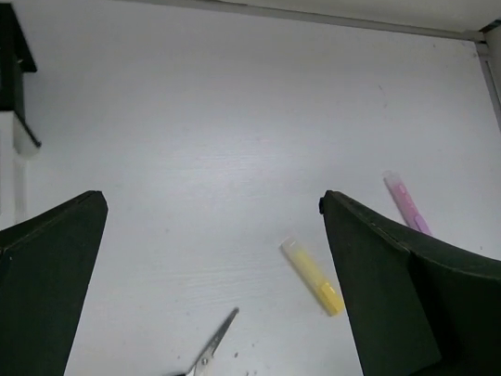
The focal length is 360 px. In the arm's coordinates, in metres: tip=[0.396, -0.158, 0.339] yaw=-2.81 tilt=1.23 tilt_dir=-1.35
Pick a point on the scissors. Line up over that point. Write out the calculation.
Scissors: at (203, 359)
Spot straight below the gripper: (144, 252)
Offset right in the image ≈ 0.076 m
Offset up in the image ≈ -0.123 m
Image right, in the arm's axes = (cos(yaw), sin(yaw)) = (cos(-2.81), sin(-2.81)) = (-0.946, -0.326)
Image up, in the arm's axes = (-sin(yaw), cos(yaw)) = (0.326, -0.946)
Move = offset right × image right + offset up × image up = 0.076 × (-0.946, -0.326) + (-0.123) × (0.326, -0.946) = (-0.112, 0.092) m
New position = tip + move = (0.396, -0.158) + (-0.112, 0.092) = (0.284, -0.066) m
Distance to move = √((-0.112)² + 0.092²) = 0.145 m
Lined up to begin with (within 0.02 m)? 0.145 ≥ 0.02, so no
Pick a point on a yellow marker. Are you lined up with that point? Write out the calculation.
Yellow marker: at (302, 262)
Spot straight below the gripper: (144, 252)
Offset right in the image ≈ 0.212 m
Offset up in the image ≈ -0.010 m
Image right, in the arm's axes = (cos(yaw), sin(yaw)) = (cos(-2.81), sin(-2.81)) = (-0.946, -0.326)
Image up, in the arm's axes = (-sin(yaw), cos(yaw)) = (0.326, -0.946)
Move = offset right × image right + offset up × image up = 0.212 × (-0.946, -0.326) + (-0.010) × (0.326, -0.946) = (-0.204, -0.060) m
New position = tip + move = (0.396, -0.158) + (-0.204, -0.060) = (0.192, -0.218) m
Distance to move = √((-0.204)² + (-0.060)²) = 0.213 m
Lined up (within 0.02 m)? 0.213 ≥ 0.02, so no
